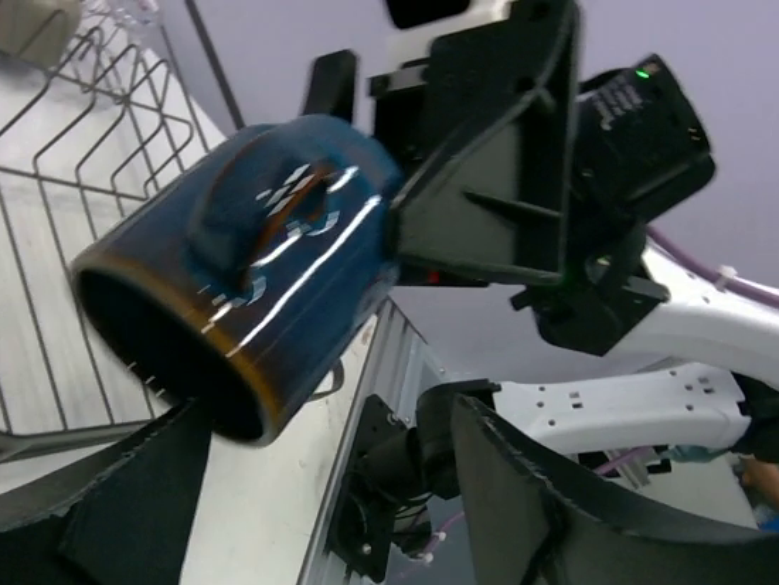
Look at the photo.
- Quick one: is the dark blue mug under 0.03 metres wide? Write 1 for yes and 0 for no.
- 0
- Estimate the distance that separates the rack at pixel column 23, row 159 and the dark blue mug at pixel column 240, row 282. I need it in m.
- 0.376 metres
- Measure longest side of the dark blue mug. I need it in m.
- 0.092 metres
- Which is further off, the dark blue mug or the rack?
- the rack
